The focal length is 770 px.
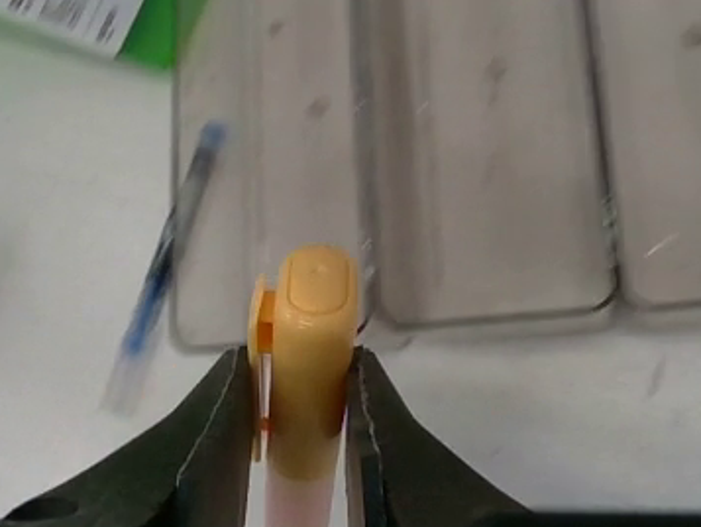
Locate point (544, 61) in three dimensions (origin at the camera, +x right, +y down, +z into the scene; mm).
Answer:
(80, -83, 320)

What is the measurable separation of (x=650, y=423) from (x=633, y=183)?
0.091 metres

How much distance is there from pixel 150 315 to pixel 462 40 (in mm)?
187

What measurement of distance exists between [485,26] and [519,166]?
0.065 metres

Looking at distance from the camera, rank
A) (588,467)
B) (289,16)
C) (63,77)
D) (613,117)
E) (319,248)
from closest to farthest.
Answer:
(319,248), (588,467), (613,117), (289,16), (63,77)

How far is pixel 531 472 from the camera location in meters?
0.289

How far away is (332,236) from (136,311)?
0.331 ft

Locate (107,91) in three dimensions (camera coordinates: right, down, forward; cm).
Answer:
(-12.6, -8.9, 39.7)

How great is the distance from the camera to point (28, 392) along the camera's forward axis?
37.4 cm

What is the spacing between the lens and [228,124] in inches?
14.44

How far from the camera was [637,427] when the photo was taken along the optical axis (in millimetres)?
280

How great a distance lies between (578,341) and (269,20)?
20.7 centimetres

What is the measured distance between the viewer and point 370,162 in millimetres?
338

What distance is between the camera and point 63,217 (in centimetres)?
38.9

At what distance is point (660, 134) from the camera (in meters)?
0.298

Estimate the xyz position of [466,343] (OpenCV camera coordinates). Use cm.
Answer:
(4.6, 3.2, 30.7)

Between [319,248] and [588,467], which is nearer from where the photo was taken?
[319,248]

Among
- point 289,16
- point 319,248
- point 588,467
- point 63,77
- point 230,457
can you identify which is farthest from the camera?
point 63,77

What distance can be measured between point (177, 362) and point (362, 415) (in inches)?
10.09

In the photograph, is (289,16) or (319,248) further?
(289,16)

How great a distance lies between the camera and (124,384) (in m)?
0.357

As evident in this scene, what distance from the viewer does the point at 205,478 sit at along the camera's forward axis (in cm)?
8.7

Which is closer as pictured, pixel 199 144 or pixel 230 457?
pixel 230 457
